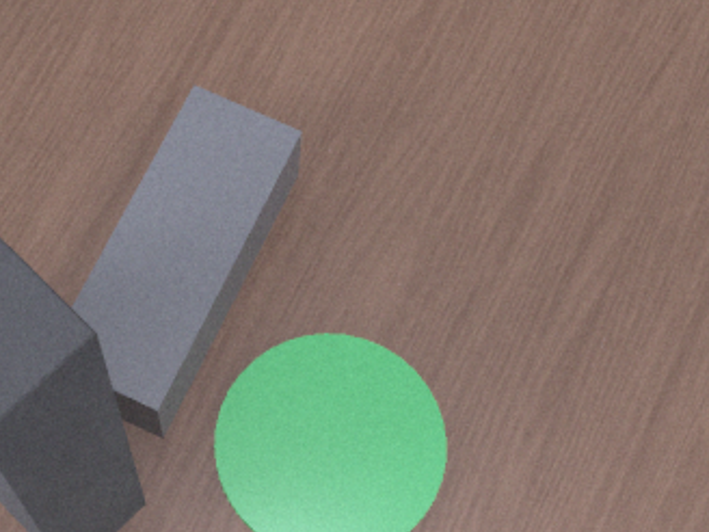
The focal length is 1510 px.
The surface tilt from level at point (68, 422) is 90 degrees.
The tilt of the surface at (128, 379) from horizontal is 1 degree.
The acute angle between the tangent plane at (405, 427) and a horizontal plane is 0 degrees.
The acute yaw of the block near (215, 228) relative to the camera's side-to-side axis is 66 degrees.
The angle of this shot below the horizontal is 69 degrees.
